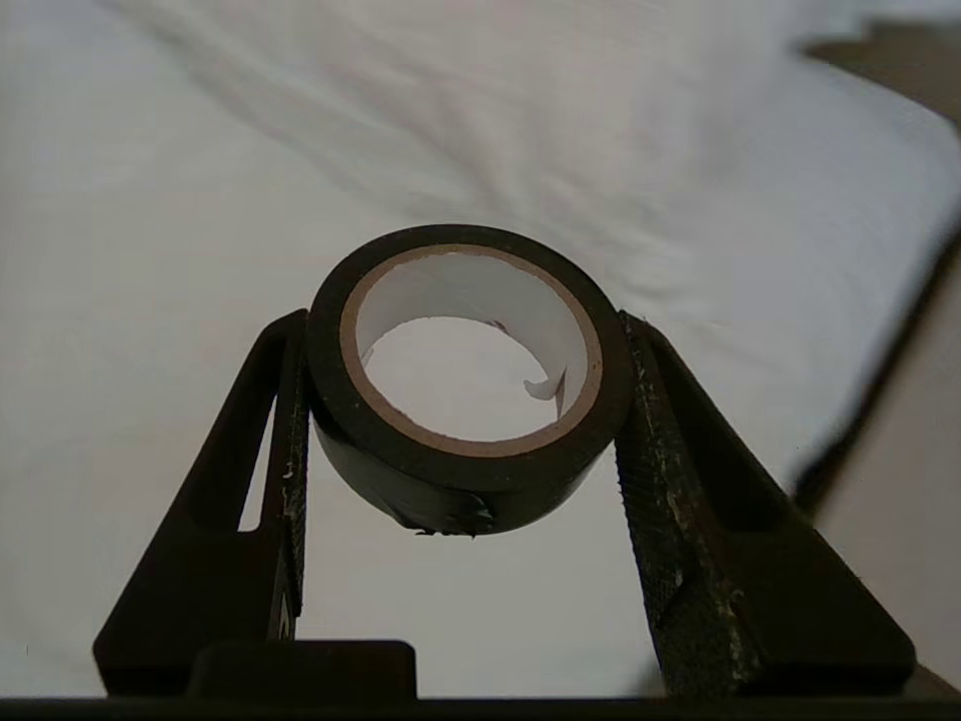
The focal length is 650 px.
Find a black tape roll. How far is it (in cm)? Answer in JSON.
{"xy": [462, 485], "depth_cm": 9.0}
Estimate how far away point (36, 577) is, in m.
0.33
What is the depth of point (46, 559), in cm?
33.2
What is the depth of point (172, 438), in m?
0.37
